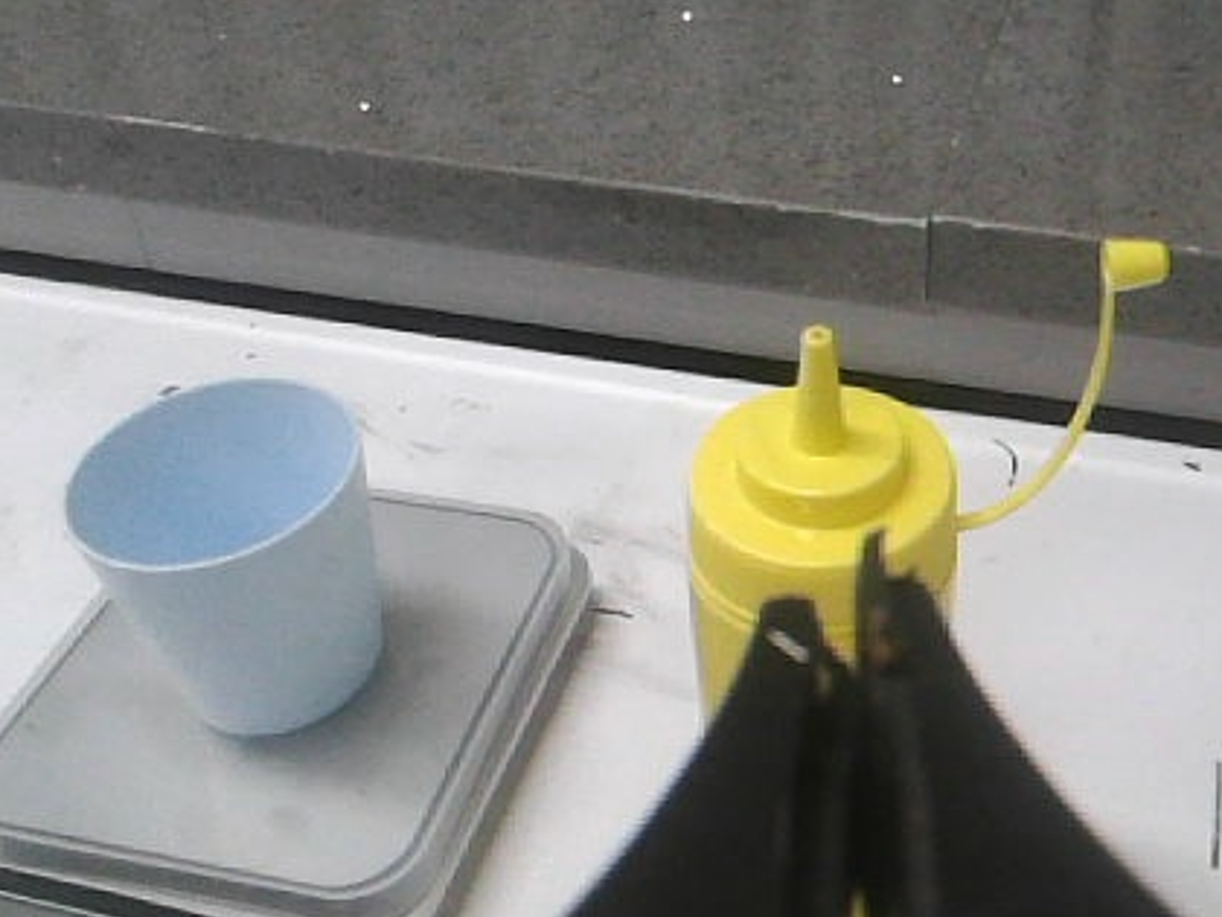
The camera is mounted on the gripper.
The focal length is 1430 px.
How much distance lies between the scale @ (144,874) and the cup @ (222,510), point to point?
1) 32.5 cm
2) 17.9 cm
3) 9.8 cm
3
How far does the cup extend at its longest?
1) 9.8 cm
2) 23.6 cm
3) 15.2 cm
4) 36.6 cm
1
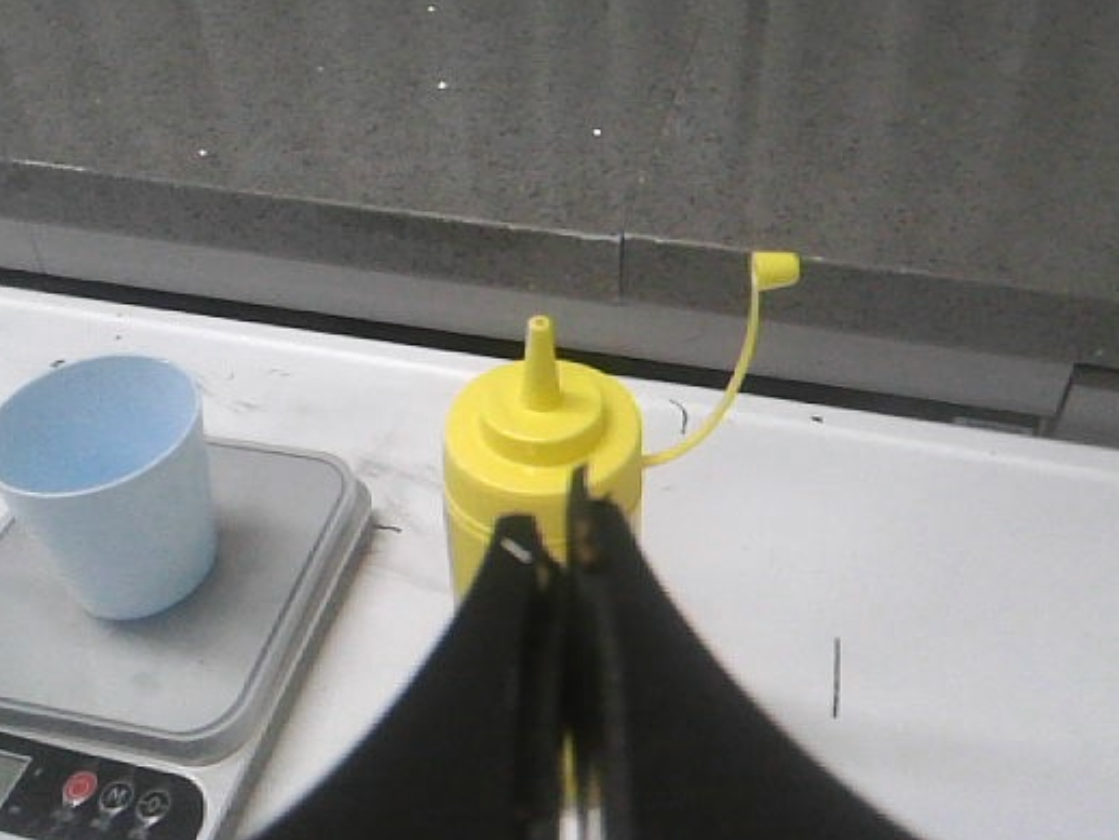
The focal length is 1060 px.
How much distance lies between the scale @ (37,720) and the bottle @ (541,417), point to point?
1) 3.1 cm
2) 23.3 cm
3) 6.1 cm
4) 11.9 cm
2
